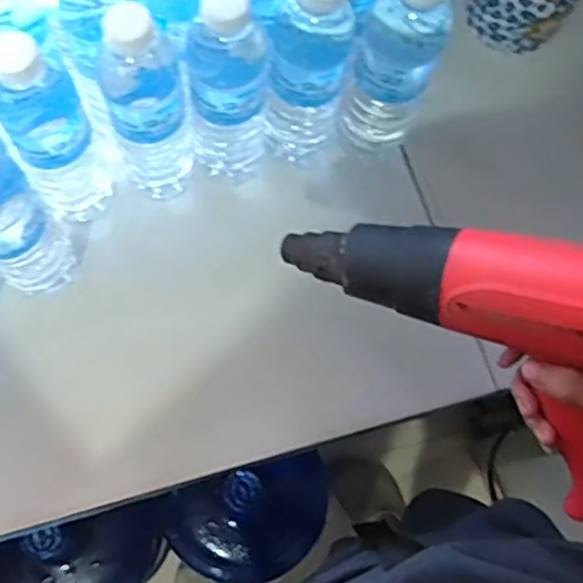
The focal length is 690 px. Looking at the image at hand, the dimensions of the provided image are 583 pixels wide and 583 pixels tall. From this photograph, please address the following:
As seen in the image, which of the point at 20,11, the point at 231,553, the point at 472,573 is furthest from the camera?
the point at 231,553

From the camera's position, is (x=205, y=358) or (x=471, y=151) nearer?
(x=205, y=358)

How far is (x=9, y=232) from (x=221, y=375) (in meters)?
0.210

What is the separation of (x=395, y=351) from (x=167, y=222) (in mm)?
222

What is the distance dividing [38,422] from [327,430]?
0.239 meters

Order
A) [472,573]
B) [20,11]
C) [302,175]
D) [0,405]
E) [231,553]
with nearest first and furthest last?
[472,573], [20,11], [0,405], [302,175], [231,553]

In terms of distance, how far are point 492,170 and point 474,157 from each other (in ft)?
0.067

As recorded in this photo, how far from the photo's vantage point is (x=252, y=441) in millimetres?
573

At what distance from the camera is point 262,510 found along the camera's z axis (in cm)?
100.4

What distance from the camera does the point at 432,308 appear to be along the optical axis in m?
0.449

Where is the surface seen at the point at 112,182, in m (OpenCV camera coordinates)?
(-0.160, -0.097, 0.604)

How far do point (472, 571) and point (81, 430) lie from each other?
0.311 meters

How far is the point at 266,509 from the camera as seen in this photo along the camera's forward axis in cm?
100.9

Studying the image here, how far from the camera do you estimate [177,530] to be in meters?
0.955

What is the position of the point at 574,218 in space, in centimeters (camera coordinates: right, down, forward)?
(25.4, -6.6, 66.0)

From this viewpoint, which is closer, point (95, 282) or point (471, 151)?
point (95, 282)

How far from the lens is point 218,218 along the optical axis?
1.975ft

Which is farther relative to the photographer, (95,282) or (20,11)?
(95,282)

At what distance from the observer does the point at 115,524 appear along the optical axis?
0.920 meters

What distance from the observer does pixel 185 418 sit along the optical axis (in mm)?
566

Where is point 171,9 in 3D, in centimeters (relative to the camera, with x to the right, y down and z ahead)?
(-8.6, -20.0, 48.7)

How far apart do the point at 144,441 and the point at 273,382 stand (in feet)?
0.383

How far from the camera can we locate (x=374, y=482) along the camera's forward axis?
1.350m
